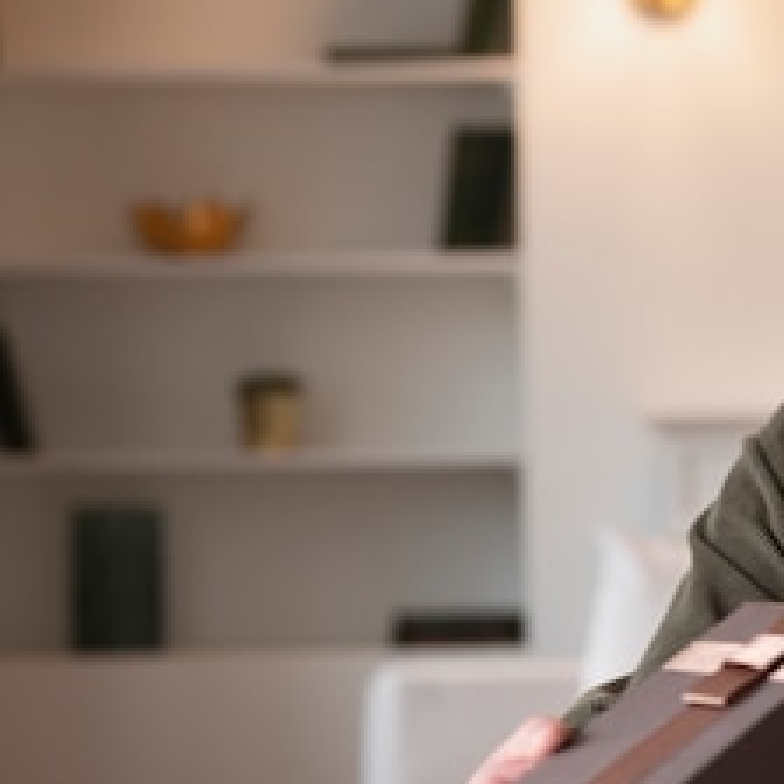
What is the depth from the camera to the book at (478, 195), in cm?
592.2
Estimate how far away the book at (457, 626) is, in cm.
591.0
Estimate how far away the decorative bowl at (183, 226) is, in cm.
585.2
